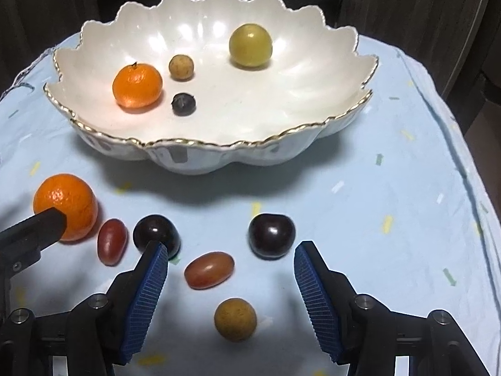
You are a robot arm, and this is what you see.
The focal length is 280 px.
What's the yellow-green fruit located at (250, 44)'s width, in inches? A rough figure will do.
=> 2 inches
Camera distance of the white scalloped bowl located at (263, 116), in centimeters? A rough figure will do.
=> 24 centimeters
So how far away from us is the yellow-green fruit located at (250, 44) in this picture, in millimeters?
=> 264 millimeters
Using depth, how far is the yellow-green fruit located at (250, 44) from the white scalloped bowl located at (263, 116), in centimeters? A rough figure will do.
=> 9 centimeters
